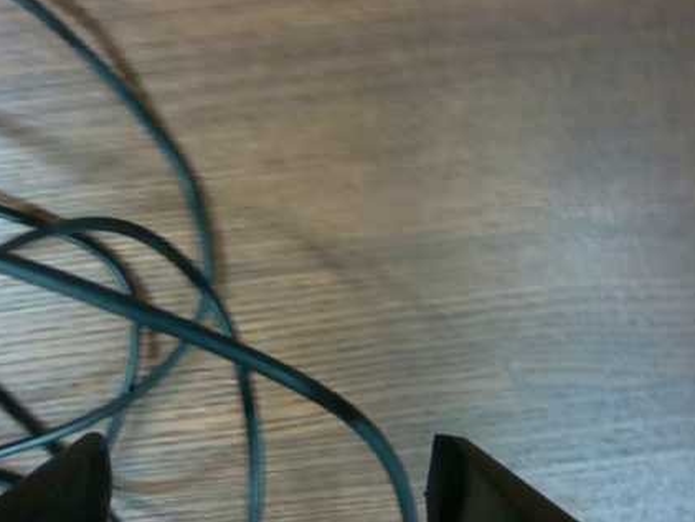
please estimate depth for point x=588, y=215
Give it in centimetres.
17.3 cm

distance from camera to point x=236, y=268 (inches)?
6.2 in

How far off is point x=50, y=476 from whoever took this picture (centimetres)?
6.9 cm

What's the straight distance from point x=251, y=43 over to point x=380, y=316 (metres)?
0.088 m

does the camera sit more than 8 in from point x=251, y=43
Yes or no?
No

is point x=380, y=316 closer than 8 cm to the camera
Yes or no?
No

